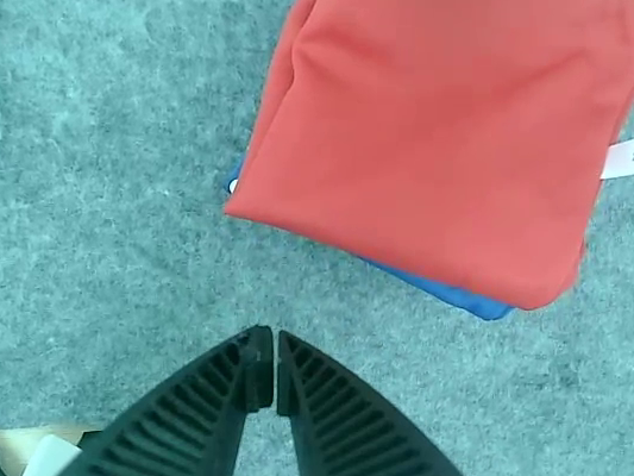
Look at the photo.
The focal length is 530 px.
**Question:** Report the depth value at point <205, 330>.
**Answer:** 26.3 cm

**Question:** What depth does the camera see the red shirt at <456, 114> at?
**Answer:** 22.1 cm

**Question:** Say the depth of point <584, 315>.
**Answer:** 31.4 cm

